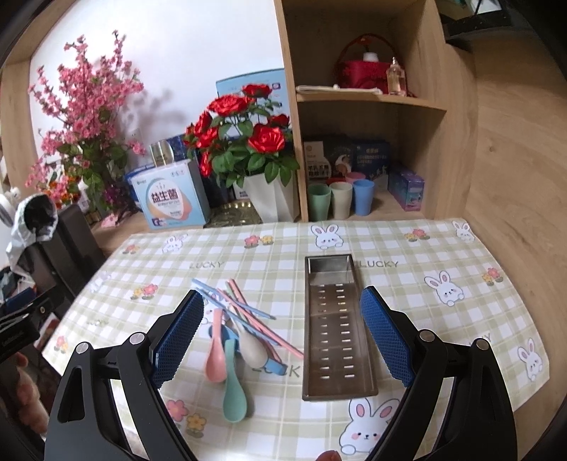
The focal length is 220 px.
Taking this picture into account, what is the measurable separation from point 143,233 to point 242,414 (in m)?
0.824

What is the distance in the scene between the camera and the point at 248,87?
462 mm

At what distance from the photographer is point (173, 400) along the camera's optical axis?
24.1 centimetres

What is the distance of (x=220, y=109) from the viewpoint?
0.408 metres

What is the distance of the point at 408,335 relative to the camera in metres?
0.070

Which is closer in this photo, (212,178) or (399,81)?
(399,81)

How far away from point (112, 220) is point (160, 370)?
124.6cm

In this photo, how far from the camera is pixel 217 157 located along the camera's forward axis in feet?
1.549

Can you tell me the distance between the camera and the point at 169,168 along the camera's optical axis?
64.7 cm

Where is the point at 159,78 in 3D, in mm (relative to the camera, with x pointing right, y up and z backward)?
(-550, 718, -696)

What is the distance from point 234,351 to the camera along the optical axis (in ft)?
0.997

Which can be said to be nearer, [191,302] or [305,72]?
[191,302]

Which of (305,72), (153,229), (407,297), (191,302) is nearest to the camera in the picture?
(191,302)

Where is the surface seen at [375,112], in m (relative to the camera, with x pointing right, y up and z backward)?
(0.374, 0.481, -0.704)

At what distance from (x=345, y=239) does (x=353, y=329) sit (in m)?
0.262

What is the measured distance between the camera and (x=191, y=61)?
2.148 ft

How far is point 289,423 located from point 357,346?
6.29 inches
